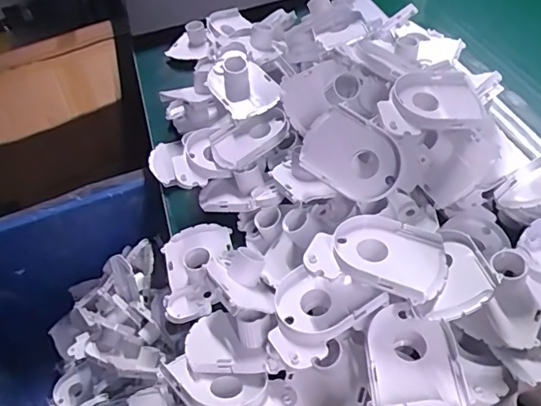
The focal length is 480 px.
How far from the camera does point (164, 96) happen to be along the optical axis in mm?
585

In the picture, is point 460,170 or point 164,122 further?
point 164,122

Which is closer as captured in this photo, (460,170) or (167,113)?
(460,170)

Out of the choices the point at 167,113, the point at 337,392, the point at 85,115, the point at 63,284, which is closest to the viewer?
the point at 337,392

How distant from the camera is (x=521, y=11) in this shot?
4.181 ft

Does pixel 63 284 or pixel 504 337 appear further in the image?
pixel 63 284

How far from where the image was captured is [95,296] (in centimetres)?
83.1

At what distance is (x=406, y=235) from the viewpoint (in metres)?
0.38

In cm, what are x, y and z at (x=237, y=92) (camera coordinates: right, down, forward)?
(-3.6, -12.4, 54.6)

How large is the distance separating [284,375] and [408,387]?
0.324 feet

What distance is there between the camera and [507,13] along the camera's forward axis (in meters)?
1.30

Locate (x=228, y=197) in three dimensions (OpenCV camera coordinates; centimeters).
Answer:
(-4.2, -0.5, 49.7)

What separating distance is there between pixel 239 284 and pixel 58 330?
0.57 m

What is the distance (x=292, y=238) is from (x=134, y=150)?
3.443 feet

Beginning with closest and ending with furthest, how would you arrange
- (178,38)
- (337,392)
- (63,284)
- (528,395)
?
(528,395) → (337,392) → (178,38) → (63,284)

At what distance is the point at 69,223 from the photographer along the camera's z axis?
790 millimetres

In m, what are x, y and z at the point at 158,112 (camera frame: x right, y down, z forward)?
(-0.156, -0.127, 0.690)

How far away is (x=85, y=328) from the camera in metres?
0.79

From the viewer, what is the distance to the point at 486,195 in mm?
428

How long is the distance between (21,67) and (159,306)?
780 millimetres

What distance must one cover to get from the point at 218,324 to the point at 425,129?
0.794ft

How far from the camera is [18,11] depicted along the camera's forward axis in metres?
2.08

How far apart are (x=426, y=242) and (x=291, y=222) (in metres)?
0.12
